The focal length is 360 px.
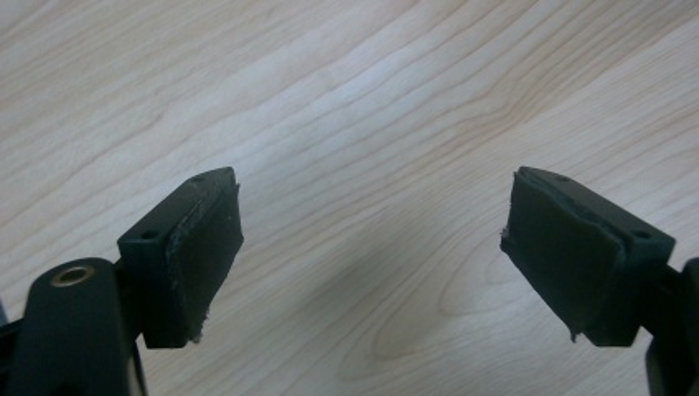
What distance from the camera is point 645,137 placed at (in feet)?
0.480

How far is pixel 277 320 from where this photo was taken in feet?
0.449

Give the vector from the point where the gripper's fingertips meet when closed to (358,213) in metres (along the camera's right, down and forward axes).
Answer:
(-0.001, 0.011, 0.036)

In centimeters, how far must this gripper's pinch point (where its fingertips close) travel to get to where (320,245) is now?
4.4

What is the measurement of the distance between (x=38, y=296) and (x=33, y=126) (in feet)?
0.441

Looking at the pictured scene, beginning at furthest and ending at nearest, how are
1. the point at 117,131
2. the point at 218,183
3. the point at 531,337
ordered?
1. the point at 117,131
2. the point at 531,337
3. the point at 218,183

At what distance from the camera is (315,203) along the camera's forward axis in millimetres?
145

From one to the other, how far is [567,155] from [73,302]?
0.541 ft

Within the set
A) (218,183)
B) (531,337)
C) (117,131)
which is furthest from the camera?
(117,131)

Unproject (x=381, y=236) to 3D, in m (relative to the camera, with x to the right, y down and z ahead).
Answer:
(0.013, 0.015, 0.142)

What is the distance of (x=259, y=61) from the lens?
15.8 cm

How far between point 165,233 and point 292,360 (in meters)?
0.085

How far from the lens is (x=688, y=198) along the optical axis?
141 mm

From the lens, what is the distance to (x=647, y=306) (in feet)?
0.225

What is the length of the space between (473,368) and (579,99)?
118 millimetres

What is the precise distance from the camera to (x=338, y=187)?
0.146m

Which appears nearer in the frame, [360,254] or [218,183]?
[218,183]

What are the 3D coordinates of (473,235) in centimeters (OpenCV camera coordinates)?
(4.9, 1.4, 14.1)

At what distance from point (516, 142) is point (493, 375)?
0.091 metres

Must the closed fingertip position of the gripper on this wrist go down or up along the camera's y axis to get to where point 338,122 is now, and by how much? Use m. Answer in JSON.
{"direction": "up", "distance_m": 0.027}

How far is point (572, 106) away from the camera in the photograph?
15.0 cm

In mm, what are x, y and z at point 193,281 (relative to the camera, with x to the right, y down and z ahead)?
(-34, 18, 78)

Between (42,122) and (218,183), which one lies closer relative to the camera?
(218,183)

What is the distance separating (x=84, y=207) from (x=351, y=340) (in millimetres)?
123

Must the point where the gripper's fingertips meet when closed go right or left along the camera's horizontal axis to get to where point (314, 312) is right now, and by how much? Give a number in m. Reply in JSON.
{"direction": "left", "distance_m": 0.018}

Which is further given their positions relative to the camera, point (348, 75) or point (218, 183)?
point (348, 75)

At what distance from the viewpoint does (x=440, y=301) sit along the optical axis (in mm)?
136
